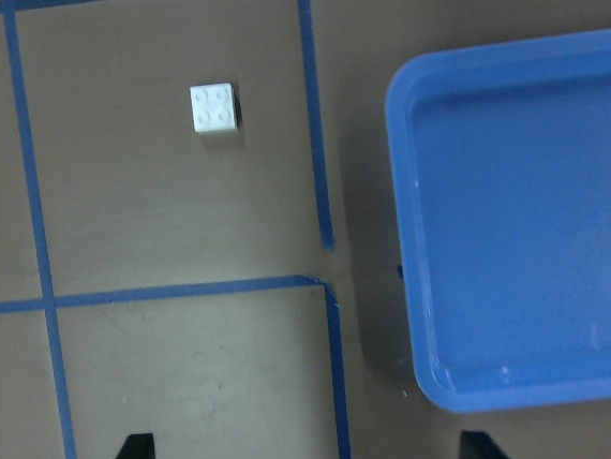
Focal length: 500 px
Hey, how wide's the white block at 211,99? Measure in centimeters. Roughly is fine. 3
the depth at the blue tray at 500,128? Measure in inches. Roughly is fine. 15
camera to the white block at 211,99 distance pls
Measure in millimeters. 391
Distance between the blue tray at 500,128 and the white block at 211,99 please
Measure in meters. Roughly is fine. 0.23
